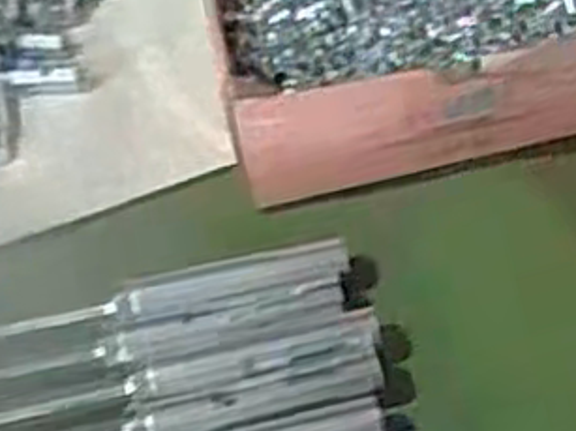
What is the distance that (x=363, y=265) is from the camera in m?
0.459

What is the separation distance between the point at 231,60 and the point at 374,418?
179 mm

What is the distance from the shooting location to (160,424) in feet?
1.331

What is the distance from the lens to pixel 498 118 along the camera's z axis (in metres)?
0.468

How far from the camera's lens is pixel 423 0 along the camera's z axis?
50.7cm

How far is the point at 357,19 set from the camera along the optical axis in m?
0.506

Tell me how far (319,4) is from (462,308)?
157 millimetres

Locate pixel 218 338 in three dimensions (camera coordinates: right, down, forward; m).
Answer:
(-0.024, 0.044, 0.429)

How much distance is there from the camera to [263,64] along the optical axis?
496mm

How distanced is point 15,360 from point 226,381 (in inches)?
2.97

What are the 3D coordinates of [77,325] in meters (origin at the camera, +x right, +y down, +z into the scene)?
(-0.075, 0.040, 0.441)

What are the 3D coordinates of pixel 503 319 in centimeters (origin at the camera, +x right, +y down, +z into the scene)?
(7.9, 3.8, 43.0)

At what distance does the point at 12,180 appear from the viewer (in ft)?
1.714

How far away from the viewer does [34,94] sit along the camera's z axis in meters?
0.562

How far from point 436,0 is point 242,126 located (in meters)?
0.107

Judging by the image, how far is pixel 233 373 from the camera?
16.44 inches

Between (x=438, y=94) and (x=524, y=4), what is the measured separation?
2.92 inches
